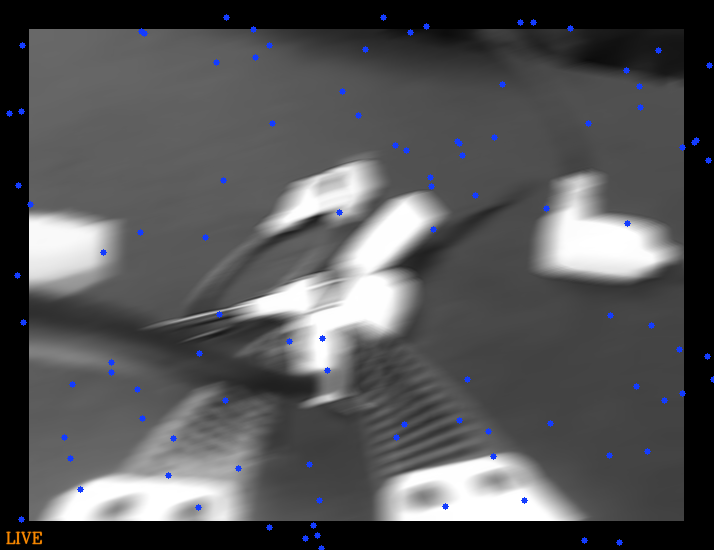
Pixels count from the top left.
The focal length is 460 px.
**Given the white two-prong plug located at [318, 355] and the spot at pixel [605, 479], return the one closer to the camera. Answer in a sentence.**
That would be the white two-prong plug located at [318, 355].

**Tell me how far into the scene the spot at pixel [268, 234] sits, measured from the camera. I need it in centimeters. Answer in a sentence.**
Its depth is about 28.6 cm.

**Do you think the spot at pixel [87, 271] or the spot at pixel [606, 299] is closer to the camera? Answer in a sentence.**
The spot at pixel [87, 271] is closer.

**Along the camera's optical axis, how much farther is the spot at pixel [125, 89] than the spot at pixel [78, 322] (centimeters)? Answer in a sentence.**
The spot at pixel [125, 89] is 33.4 cm farther back.

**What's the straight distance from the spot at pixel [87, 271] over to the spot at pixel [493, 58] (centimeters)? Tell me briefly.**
37.9 cm or so.

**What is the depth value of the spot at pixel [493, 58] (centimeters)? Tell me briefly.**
Close to 38.6 cm.

